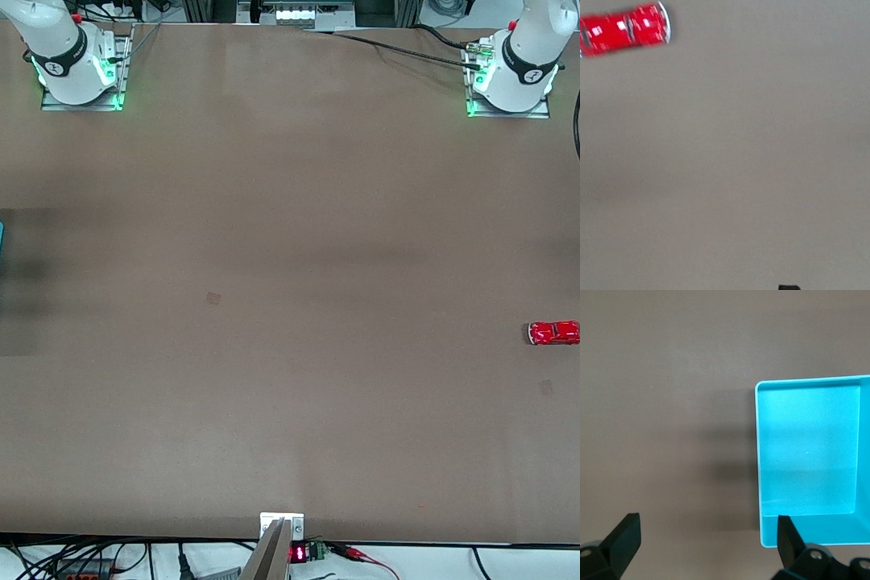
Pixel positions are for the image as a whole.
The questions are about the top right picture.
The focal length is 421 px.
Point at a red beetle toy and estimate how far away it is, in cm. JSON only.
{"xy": [620, 31], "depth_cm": 47.5}
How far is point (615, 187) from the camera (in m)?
0.55
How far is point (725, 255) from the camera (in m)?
0.57
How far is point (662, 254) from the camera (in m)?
0.57
